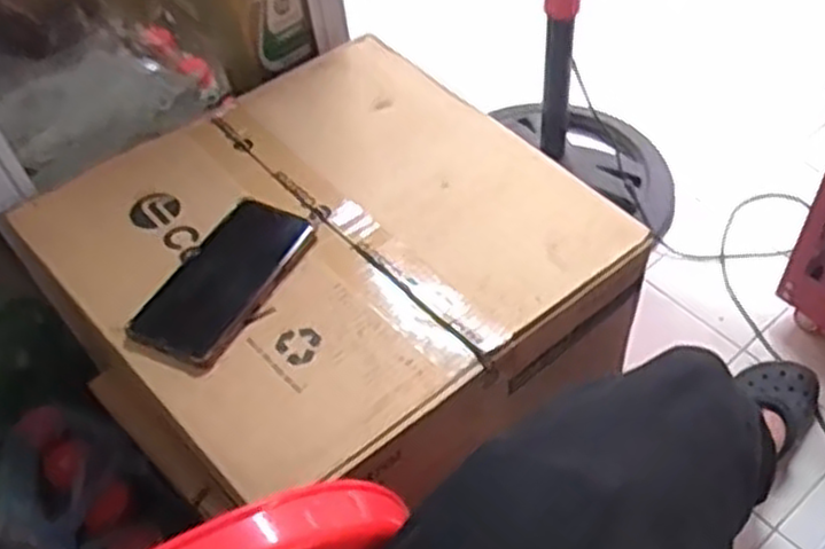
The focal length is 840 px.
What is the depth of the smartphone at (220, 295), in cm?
68.7
